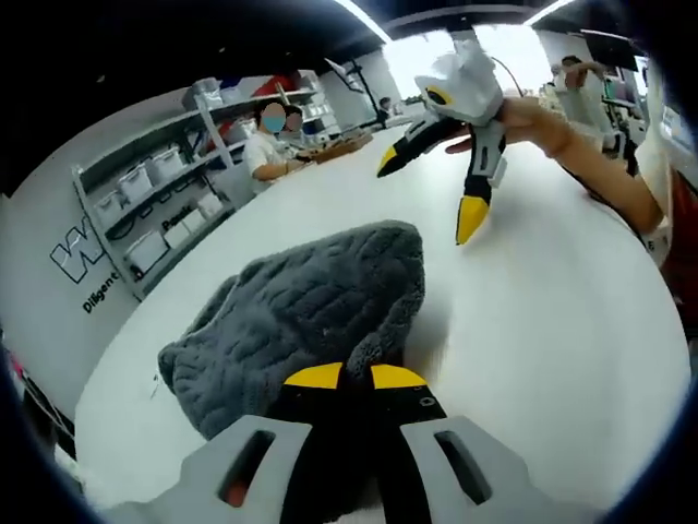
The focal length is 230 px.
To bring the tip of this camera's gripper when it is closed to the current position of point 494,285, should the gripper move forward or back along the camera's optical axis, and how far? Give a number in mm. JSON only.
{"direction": "forward", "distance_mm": 39}

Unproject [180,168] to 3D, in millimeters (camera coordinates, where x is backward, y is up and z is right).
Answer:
(-1553, 859, -1585)

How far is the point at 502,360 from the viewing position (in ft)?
0.376

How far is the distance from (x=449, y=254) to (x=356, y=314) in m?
0.131

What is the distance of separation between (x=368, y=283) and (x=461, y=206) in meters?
0.133

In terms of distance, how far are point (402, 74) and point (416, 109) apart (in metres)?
2.414

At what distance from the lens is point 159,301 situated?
0.484 m

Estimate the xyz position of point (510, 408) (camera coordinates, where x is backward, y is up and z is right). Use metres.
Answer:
(-0.088, -0.082, 0.089)

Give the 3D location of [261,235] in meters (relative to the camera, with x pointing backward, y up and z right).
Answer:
(-0.510, 0.064, -0.216)

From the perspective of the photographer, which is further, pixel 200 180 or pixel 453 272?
pixel 200 180

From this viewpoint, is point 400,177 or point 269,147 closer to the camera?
point 400,177

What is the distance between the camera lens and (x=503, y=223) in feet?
0.711

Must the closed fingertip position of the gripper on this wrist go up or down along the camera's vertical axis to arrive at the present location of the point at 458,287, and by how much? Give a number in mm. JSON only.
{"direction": "up", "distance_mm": 30}

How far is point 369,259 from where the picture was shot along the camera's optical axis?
0.443 ft

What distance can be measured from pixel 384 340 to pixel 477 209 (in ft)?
0.494

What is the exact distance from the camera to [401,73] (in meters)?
3.907

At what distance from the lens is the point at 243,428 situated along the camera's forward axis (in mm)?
55

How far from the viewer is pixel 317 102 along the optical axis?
396.6 cm

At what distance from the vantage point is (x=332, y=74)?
166.09 inches

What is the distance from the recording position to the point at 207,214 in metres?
2.048

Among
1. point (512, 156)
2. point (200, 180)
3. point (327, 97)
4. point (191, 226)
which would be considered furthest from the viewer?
point (327, 97)

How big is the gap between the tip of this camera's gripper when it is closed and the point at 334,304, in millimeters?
29

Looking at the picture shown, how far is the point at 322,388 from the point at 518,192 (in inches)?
12.88

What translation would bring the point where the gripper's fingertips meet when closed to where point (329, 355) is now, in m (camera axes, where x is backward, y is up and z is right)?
(-0.001, -0.003, -0.011)

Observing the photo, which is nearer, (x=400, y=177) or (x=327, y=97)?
(x=400, y=177)

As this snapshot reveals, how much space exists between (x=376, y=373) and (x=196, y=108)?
3.000 meters

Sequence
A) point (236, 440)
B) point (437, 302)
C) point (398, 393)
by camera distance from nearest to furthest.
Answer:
1. point (236, 440)
2. point (398, 393)
3. point (437, 302)
